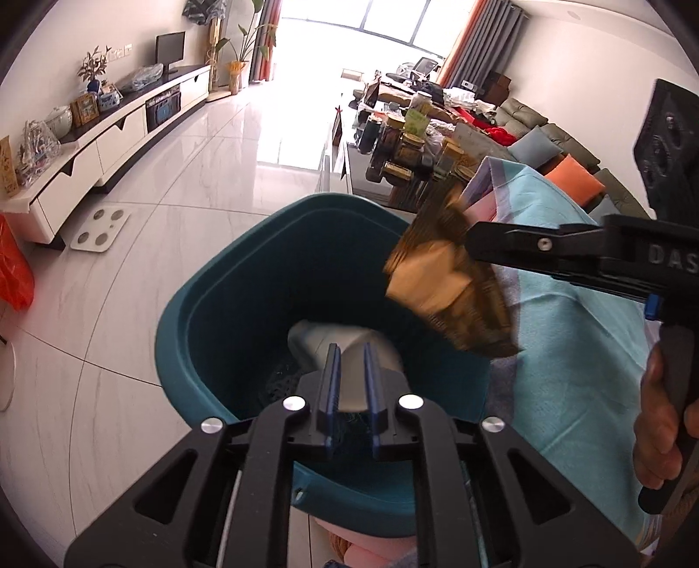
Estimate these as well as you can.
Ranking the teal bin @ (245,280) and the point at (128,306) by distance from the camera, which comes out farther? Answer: the point at (128,306)
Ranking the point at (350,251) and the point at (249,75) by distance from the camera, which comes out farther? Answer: the point at (249,75)
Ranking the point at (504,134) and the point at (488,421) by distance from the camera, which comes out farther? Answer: the point at (504,134)
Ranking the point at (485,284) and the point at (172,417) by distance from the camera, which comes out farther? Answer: the point at (172,417)
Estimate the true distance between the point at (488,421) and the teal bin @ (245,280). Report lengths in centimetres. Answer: 15.1 cm
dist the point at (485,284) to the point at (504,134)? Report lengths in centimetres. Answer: 257.7 cm
